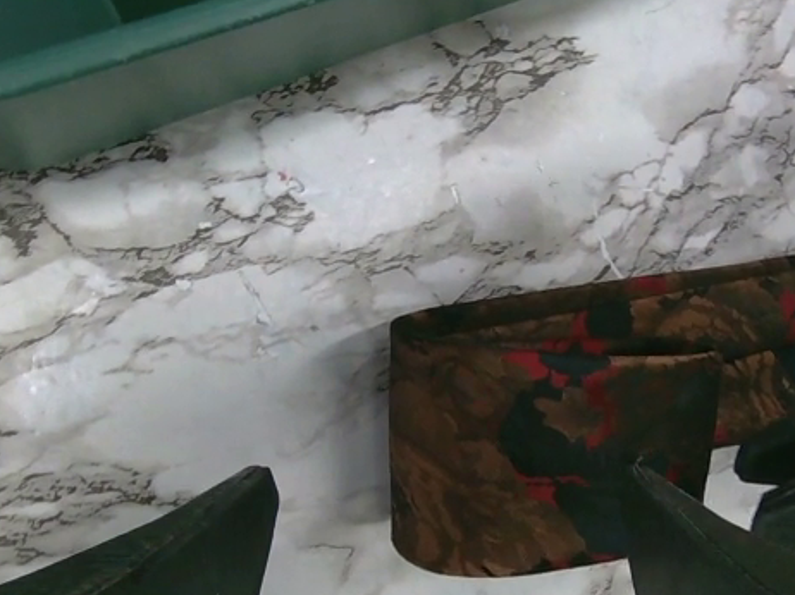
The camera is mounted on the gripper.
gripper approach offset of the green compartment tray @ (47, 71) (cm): 2
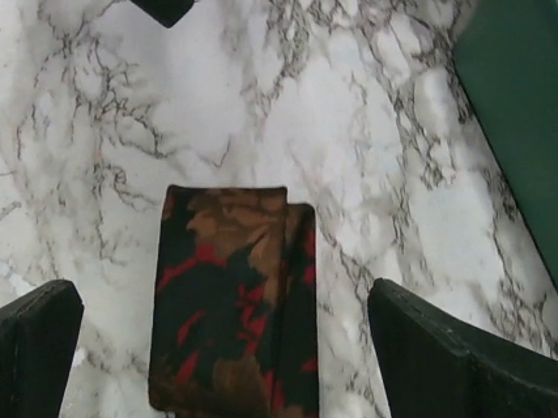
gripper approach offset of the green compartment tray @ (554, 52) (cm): 9
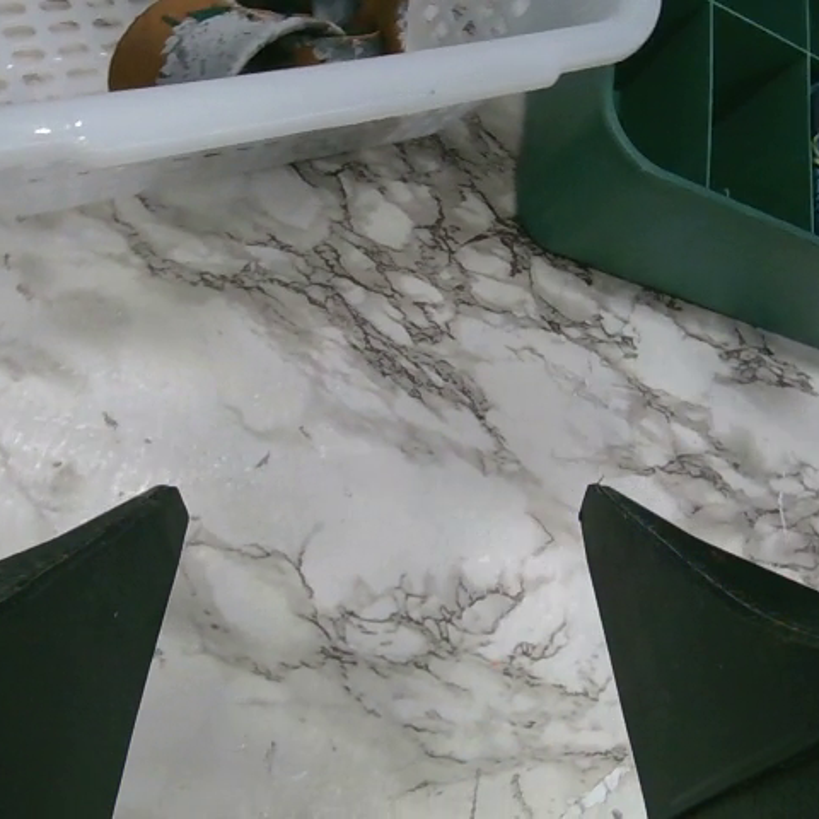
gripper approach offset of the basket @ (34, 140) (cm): 6
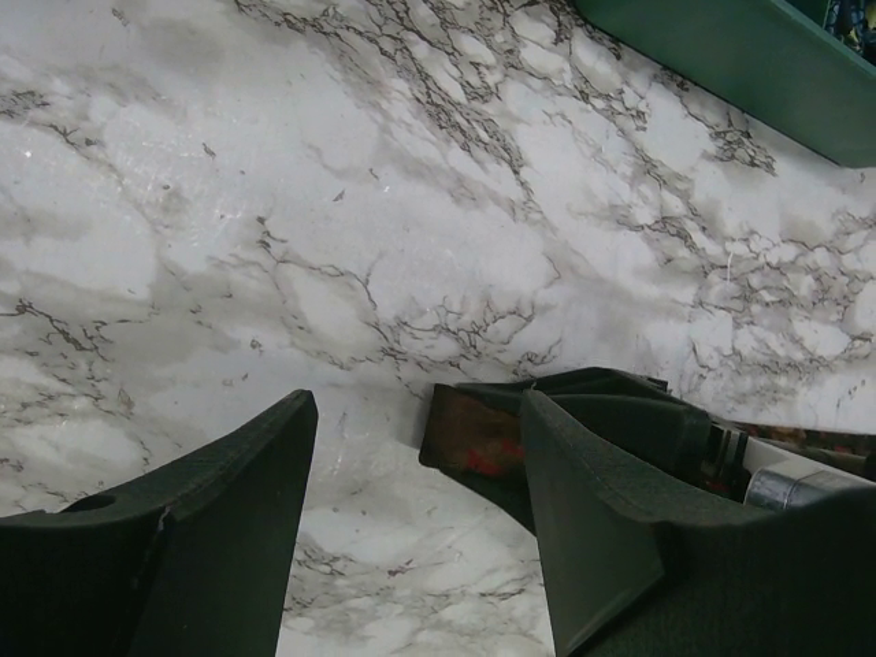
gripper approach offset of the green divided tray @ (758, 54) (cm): 20
